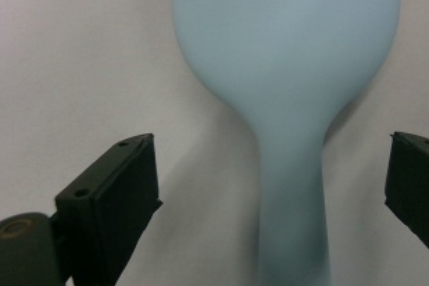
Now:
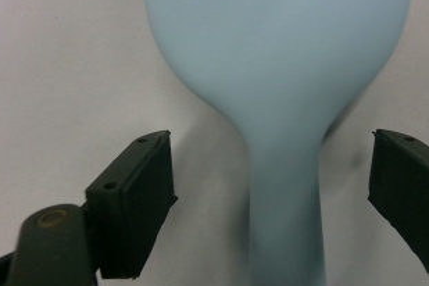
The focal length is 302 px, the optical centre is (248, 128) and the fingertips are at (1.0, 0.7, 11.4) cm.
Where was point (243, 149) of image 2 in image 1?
[253, 150]
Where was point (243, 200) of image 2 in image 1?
[254, 202]
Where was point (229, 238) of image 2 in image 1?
[239, 238]
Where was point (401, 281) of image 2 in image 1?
[410, 278]
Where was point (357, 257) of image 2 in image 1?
[363, 253]
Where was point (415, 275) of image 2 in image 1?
[428, 275]
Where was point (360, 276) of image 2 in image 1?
[367, 273]
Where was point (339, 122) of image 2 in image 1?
[341, 123]
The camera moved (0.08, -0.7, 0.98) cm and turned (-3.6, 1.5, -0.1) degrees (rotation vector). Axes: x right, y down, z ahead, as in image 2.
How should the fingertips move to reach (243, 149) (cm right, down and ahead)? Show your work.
Same point in image 1: (253, 150)
Lens distortion: small
Corrected for the turn = (253, 150) rotated by (3.6, -1.5, 0.1) degrees = (245, 131)
Parallax in y = 131 - 149 = -18 px
Pixels from centre = 131 - 128 = 3 px
Depth = (focal length × move down - pixels from centre × move ahead) / parallax = (302 × (-0.7) - 3 × 0.98) / (-18) = (-211.4 - 2.94) / (-18) = -214.34 / (-18) = 11.9 cm
Right of the camera = (x - centre x) × depth / focal length = (243 - 248) × 11.9 / 302 = -0.2 cm
Down from the camera = (y - centre y) × depth / focal length = (149 - 128) × 11.9 / 302 = 0.8 cm
Offset = (right, down, depth) - fingertips = (-0.2, 0.8, 11.9) - (1.0, 0.7, 11.4) = (-1.2, 0.1, 0.5) cm
Between the fingers? yes
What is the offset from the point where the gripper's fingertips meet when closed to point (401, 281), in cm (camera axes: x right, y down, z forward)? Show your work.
Same point in image 1: (410, 278)
Lens distortion: small
Corrected for the turn = (410, 278) rotated by (3.6, -1.5, 0.1) degrees = (395, 253)
Parallax in y = 253 - 281 = -28 px
Pixels from centre = 253 - 128 = 125 px
Depth = (focal length × move down - pixels from centre × move ahead) / parallax = (302 × (-0.7) - 125 × 0.98) / (-28) = (-211.4 - 122.5) / (-28) = -333.9 / (-28) = 11.9 cm
Right of the camera = (x - centre x) × depth / focal length = (401 - 248) × 11.9 / 302 = 6.0 cm
Down from the camera = (y - centre y) × depth / focal length = (281 - 128) × 11.9 / 302 = 6.0 cm
Offset = (right, down, depth) - fingertips = (6.0, 6.0, 11.9) - (1.0, 0.7, 11.4) = (5.0, 5.3, 0.5) cm
Between the fingers? no
